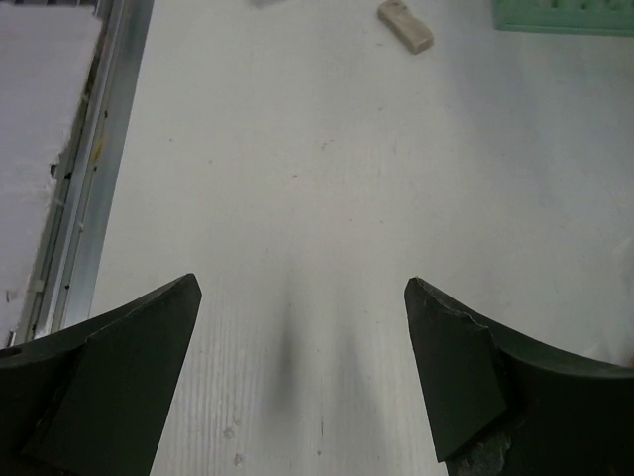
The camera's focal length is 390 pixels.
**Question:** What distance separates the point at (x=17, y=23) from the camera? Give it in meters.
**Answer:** ~0.339 m

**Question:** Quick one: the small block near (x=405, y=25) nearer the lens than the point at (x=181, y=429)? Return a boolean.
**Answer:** false

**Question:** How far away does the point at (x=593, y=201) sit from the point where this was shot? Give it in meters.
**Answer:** ~0.281 m

